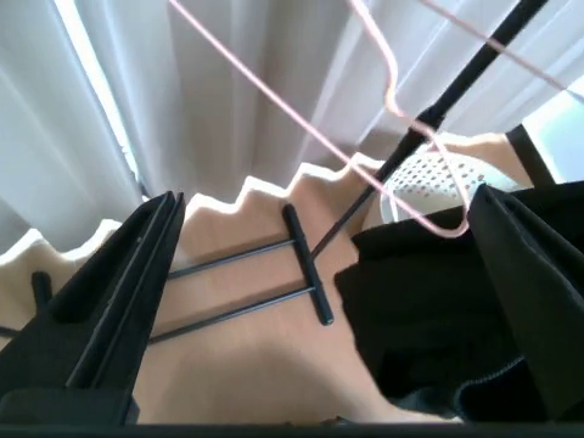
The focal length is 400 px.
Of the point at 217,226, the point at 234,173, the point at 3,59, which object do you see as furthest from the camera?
the point at 217,226

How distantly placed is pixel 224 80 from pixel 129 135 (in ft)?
0.704

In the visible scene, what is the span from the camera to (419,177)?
1274 millimetres

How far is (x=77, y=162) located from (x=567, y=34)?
1.232 m

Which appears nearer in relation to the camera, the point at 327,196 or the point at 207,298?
the point at 207,298

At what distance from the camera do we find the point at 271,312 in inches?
47.99

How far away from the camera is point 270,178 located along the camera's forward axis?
4.228 ft

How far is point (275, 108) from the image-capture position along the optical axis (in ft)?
3.066

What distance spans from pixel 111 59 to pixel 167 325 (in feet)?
2.587

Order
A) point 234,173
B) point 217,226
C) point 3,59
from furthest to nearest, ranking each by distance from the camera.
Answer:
point 217,226, point 234,173, point 3,59

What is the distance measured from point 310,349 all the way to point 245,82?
79.8 centimetres

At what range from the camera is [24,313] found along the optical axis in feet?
3.587

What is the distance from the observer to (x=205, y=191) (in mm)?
1234

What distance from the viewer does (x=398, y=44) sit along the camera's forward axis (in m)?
0.823

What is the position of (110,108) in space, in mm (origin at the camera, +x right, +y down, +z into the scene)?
(-315, -192, 696)

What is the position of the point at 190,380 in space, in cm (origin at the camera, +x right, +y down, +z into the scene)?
(-28.1, 44.8, 111.1)

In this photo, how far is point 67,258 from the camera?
1.167 m

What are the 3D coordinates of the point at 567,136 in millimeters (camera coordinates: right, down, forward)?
(995, -297, 1409)

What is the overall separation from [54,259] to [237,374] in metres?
0.625

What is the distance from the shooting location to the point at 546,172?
1.512m

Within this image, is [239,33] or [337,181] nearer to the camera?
[239,33]

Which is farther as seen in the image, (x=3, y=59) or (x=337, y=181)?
(x=337, y=181)

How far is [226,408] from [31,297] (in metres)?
0.624
